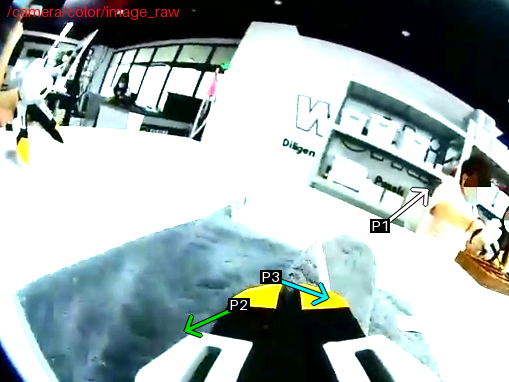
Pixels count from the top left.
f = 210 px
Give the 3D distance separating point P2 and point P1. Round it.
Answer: I get 2.9 m.
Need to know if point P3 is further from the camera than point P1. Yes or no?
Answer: No.
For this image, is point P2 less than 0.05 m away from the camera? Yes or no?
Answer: No.
